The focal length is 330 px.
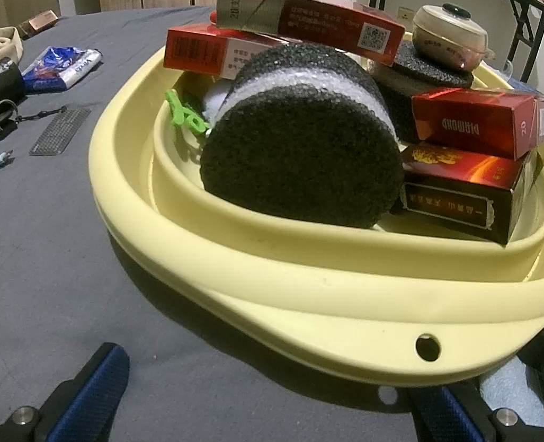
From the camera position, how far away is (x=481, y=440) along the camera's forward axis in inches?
2.07

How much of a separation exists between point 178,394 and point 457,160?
0.444 ft

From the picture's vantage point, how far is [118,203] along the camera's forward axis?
0.100 m

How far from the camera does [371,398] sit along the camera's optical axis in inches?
3.66

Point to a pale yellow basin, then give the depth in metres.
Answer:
(321, 307), 0.079 metres

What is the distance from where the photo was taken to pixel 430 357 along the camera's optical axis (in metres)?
0.074

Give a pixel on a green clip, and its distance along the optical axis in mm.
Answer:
[183,112], 155 mm

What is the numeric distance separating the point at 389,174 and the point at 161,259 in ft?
0.252

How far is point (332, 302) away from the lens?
0.261 feet

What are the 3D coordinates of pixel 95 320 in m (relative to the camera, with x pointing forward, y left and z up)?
(0.104, 0.067, -0.036)

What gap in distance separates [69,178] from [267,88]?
12.7cm

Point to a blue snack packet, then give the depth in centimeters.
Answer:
[61,66], 22.3 centimeters

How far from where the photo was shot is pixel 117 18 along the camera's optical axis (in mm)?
351

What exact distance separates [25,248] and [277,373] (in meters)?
0.130

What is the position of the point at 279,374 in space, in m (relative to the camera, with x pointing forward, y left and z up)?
(0.097, -0.003, -0.050)

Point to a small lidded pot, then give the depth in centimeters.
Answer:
(448, 37), 18.4 centimeters

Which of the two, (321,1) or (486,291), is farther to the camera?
(321,1)

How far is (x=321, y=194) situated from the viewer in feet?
0.358

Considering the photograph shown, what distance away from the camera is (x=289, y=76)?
3.71 inches

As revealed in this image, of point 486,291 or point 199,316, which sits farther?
point 199,316

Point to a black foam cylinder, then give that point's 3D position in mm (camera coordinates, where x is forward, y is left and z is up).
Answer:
(299,153), at (101, -9, 21)

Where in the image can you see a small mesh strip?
(58, 135)
